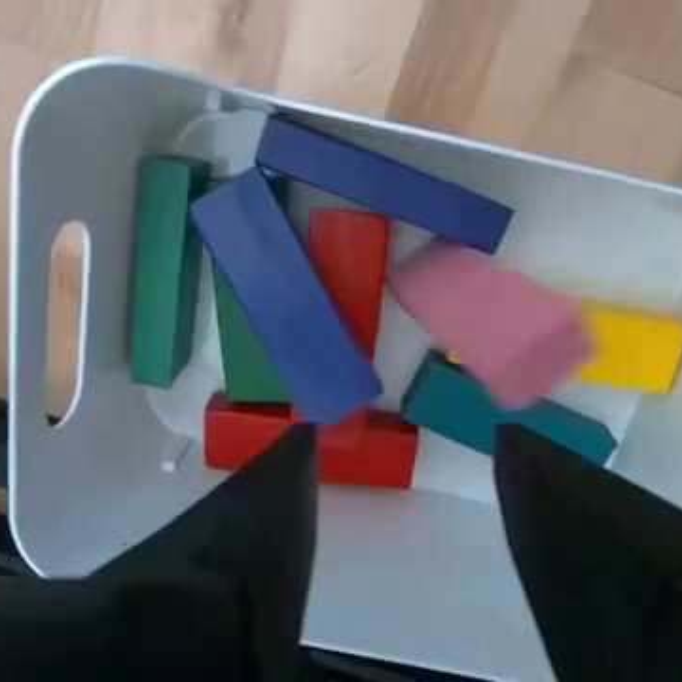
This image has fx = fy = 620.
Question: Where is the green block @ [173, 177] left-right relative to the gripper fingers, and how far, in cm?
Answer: 6.1 cm left.

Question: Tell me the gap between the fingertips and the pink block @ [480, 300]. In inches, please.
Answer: 2.9 in, roughly.

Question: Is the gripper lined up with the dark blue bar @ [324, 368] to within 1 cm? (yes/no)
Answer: no

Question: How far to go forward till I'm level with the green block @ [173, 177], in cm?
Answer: 9.0 cm ahead.

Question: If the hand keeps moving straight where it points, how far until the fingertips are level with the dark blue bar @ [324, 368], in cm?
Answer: Around 7.6 cm forward.

